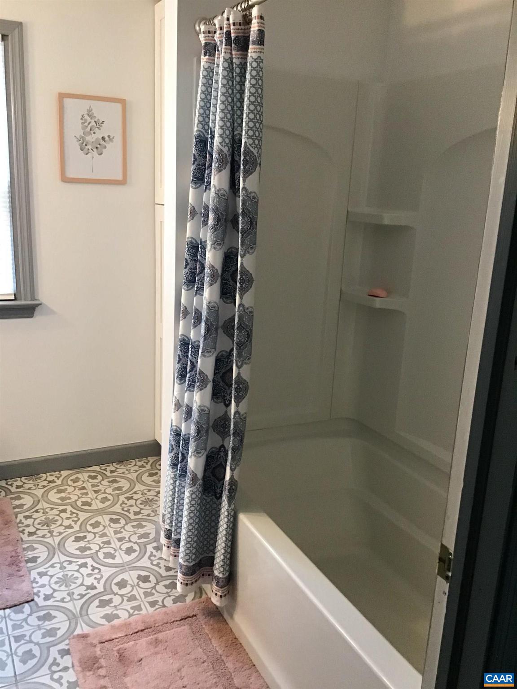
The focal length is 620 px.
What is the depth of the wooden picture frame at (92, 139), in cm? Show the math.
Edges: (90, 95), (90, 183)
Actual span: about 40.4 cm
Apparent span = 183 - 95 = 88 px
Distance from the camera = focal length * actual span / apparent span = 620 * 40.4 / 88 = 284.6 cm
